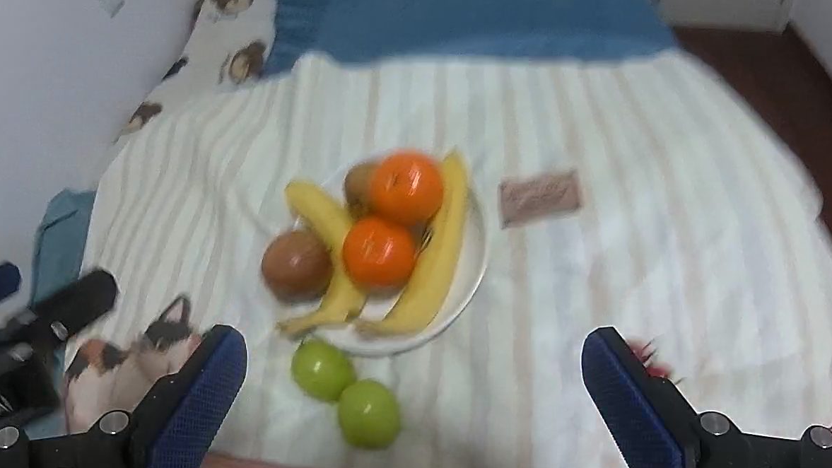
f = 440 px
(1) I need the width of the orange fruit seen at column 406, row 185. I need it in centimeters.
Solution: 6.1 cm
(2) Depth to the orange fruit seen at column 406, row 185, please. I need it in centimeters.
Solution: 35.4 cm
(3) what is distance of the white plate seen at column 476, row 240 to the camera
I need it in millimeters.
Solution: 386 mm
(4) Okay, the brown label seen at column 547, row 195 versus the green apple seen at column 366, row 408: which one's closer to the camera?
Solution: The green apple
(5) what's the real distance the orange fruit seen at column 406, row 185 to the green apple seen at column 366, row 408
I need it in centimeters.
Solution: 18.2 cm
